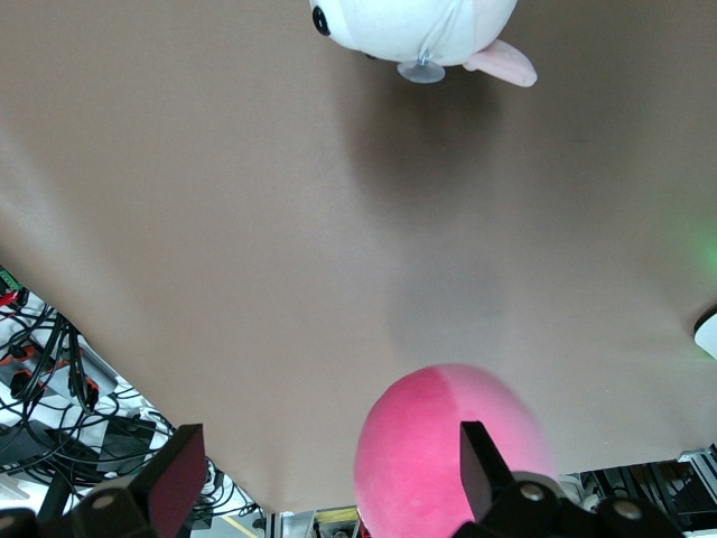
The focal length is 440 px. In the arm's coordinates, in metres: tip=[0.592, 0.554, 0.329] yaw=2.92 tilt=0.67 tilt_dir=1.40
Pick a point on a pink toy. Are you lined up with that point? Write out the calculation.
Pink toy: pixel (407, 471)
Going straight down, the gripper lands at: (330, 88)
Gap right in the picture ≈ 0.041 m
Gap up in the picture ≈ -0.129 m
Picture right, in the arm's axes = (cos(yaw), sin(yaw)) = (cos(2.92), sin(2.92)) = (-0.976, 0.220)
Picture up, in the arm's axes = (-sin(yaw), cos(yaw)) = (-0.220, -0.976)
Move = gap right × picture right + gap up × picture up = 0.041 × (-0.976, 0.220) + (-0.129) × (-0.220, -0.976) = (-0.012, 0.135) m
Target = tip + move = (0.592, 0.554) + (-0.012, 0.135) = (0.580, 0.689) m
Distance to move = √((-0.012)² + 0.135²) = 0.136 m
Lined up (within 0.02 m)? 0.136 ≥ 0.02, so no
